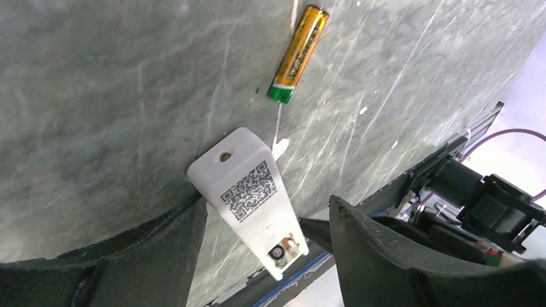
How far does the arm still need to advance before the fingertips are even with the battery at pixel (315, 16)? Around 4.5 cm
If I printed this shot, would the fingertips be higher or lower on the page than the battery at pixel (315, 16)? Lower
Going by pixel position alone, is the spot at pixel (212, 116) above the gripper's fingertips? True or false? True
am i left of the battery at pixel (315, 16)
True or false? True
